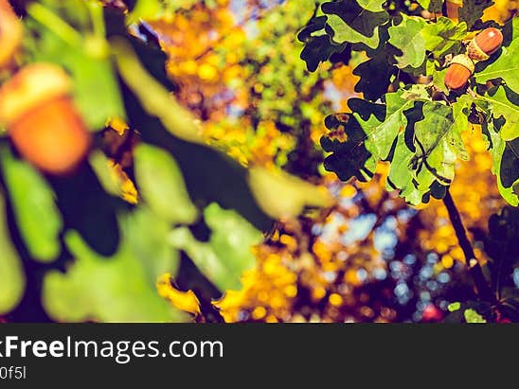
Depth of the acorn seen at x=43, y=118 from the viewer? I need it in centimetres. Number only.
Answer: 26.3
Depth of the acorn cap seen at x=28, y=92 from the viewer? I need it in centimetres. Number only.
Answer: 26.4
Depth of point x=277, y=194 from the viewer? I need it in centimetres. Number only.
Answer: 28.5
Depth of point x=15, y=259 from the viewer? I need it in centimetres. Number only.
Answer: 26.7
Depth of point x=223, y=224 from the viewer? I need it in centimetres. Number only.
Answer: 29.2
